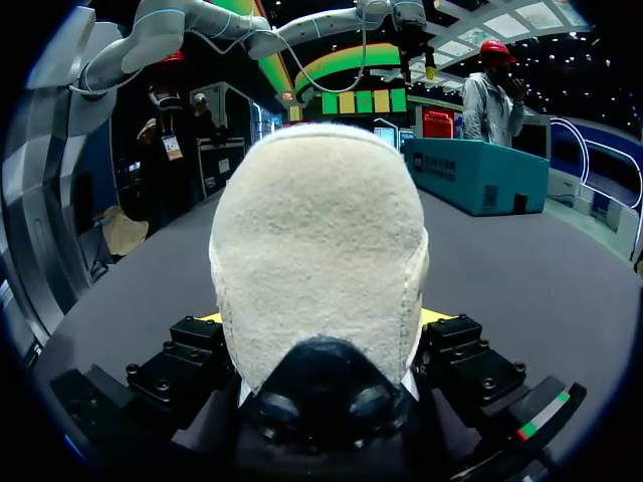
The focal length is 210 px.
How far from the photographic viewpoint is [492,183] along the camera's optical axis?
299 millimetres

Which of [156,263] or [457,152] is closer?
[156,263]

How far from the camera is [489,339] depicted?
0.339 feet

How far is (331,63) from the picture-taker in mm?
4586

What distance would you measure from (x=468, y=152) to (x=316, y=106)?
631.7 centimetres

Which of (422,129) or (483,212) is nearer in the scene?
(483,212)

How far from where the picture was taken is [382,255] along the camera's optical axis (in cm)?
5.9

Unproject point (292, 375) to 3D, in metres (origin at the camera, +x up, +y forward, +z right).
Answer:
(-0.042, 0.051, -0.010)

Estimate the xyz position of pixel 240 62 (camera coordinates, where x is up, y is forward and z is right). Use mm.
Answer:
(4593, 4107, -2333)

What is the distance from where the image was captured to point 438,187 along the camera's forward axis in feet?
1.47

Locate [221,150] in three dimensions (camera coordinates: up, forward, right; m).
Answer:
(0.869, 1.975, -1.122)

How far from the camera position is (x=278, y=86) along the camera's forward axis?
5106 millimetres

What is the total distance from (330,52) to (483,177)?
633.8 cm

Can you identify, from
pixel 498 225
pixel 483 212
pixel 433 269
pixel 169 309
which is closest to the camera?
pixel 169 309

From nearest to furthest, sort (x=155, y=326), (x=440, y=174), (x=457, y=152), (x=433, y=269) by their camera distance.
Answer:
(x=155, y=326) < (x=433, y=269) < (x=457, y=152) < (x=440, y=174)

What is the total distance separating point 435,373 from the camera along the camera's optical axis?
2.37 inches

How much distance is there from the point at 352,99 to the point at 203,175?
5.00 meters

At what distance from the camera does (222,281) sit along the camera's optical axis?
6.1 centimetres

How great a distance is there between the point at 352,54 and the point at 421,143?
6079mm

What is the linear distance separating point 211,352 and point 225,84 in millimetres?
5539

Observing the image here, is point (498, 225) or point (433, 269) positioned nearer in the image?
point (433, 269)

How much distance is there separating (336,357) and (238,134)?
2.75 m

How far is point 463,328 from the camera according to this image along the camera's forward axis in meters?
0.07
